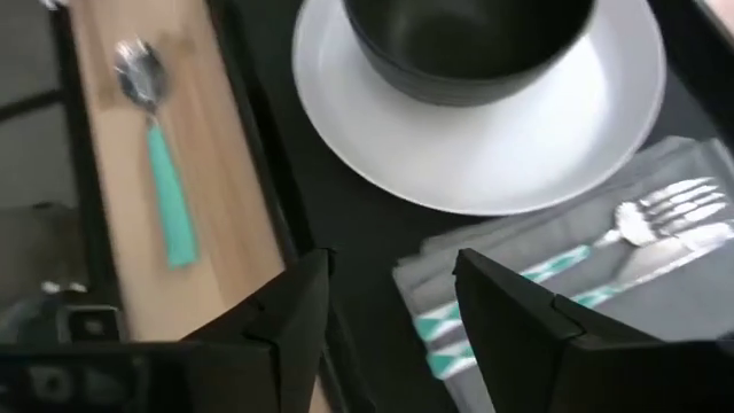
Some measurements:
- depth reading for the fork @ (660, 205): 24.3 cm
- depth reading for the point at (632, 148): 24.4 cm
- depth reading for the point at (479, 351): 9.2 cm
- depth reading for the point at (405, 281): 23.4 cm
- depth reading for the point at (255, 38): 31.2 cm
